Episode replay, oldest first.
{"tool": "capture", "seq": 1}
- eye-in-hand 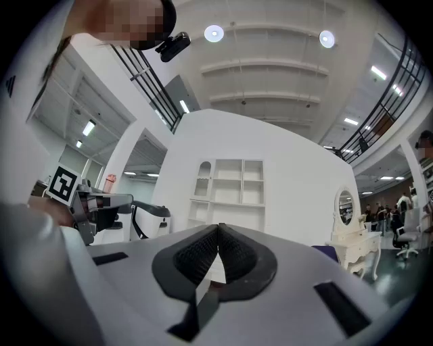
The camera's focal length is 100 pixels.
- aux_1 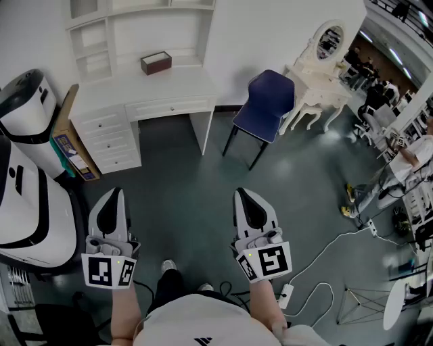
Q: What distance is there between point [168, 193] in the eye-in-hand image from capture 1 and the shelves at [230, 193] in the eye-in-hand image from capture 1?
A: 1.14 m
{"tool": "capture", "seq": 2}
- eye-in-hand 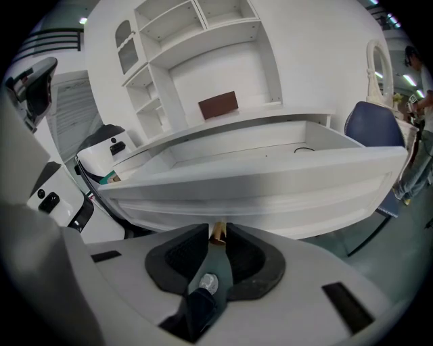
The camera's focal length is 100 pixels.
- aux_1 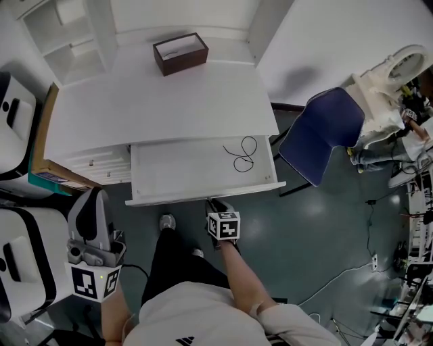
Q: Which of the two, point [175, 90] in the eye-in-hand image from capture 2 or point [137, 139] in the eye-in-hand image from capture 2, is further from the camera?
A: point [137, 139] in the eye-in-hand image from capture 2
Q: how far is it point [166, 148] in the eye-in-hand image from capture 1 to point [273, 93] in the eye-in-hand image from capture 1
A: 5.09 m
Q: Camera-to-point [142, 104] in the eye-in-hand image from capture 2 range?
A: 0.62 m
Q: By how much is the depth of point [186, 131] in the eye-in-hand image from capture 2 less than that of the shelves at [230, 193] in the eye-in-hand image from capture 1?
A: 1.25 m
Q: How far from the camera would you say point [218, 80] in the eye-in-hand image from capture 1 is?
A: 3.73 m
